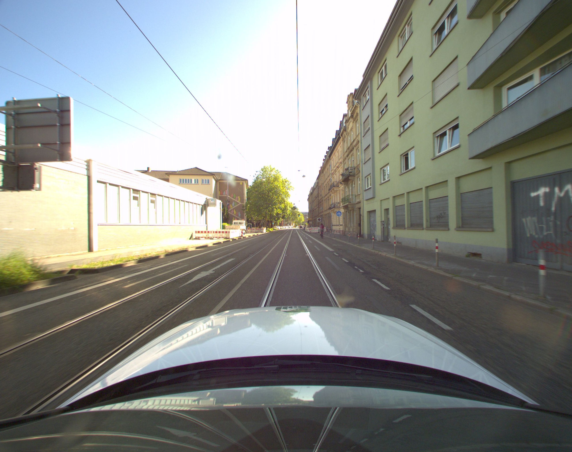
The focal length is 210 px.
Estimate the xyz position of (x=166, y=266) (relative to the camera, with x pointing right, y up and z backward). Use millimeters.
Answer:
(-4995, -1667, -8686)

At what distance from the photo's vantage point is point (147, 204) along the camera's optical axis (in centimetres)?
1842

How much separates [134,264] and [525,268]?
14607 millimetres

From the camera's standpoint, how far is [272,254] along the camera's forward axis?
11.6 meters

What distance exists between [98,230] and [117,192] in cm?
307

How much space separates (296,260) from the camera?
378 inches

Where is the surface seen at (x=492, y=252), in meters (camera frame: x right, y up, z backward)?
(7.67, -1.05, -8.10)

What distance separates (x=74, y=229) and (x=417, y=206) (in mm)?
20328

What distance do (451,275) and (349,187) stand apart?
23.7 metres

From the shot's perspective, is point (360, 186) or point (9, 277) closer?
point (9, 277)

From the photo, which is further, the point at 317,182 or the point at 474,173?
the point at 317,182

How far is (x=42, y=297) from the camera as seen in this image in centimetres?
497

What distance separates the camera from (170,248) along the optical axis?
50.6 feet

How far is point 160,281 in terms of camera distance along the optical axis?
6113 millimetres

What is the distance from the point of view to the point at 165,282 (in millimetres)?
5907

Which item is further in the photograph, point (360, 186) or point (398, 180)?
point (360, 186)

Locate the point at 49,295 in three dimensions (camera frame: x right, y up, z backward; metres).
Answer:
(-5.70, -1.65, -5.06)

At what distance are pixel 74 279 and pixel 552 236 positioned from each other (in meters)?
14.9

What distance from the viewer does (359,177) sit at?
23.8 meters

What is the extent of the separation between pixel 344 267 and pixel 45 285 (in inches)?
363

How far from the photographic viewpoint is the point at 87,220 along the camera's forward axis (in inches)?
510

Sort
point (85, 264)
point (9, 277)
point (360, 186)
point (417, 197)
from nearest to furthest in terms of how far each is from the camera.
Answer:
point (9, 277)
point (85, 264)
point (417, 197)
point (360, 186)

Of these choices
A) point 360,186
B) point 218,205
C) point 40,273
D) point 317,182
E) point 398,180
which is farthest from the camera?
point 317,182
